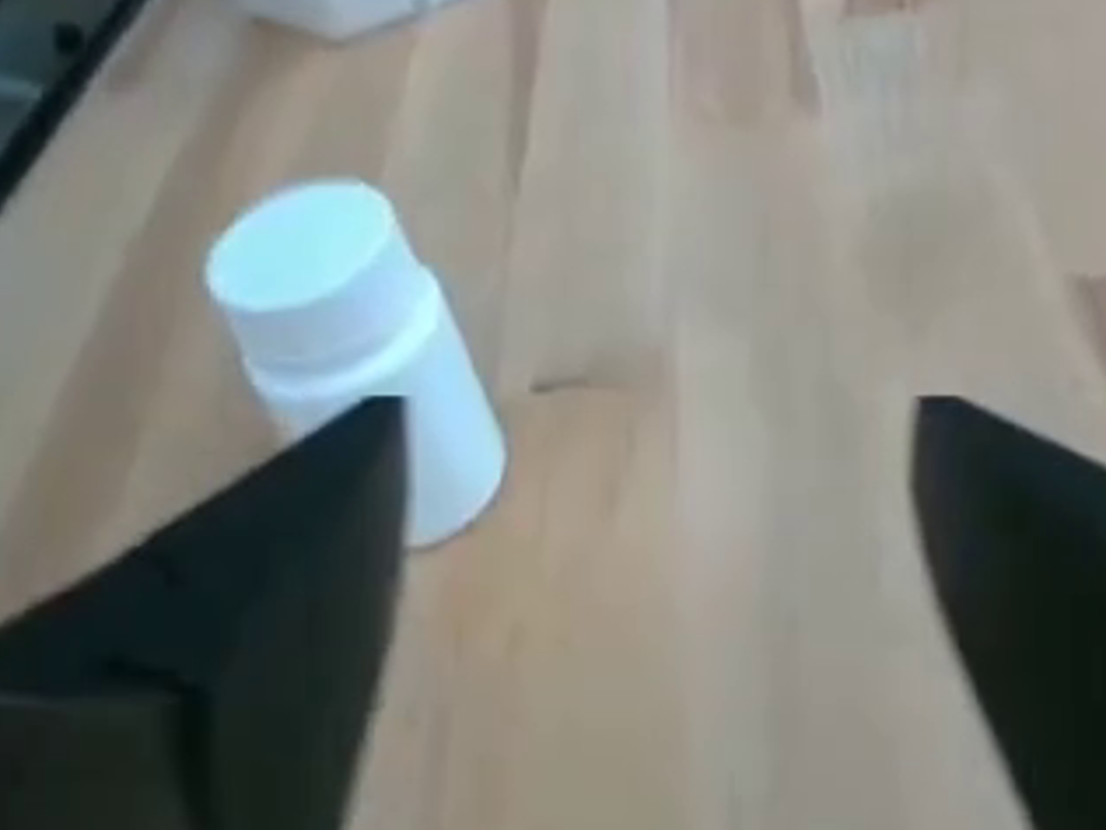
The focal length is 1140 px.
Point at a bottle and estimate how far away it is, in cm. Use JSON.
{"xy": [330, 302], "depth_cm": 19.6}
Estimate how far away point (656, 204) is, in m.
0.305
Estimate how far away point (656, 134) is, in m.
0.329
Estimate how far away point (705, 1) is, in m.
0.382
